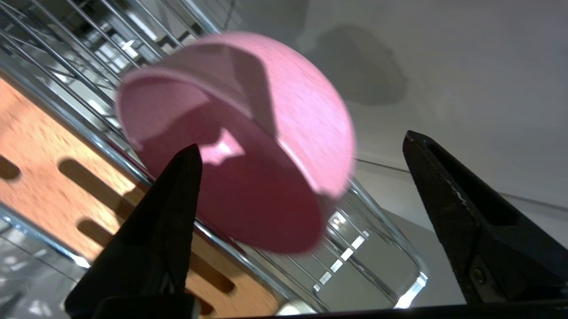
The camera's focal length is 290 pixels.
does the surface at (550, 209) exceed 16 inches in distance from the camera no
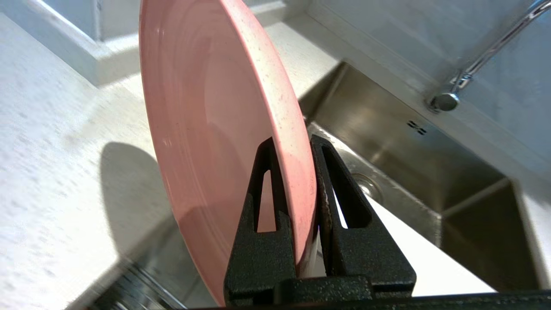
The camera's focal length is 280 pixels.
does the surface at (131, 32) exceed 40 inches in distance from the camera no
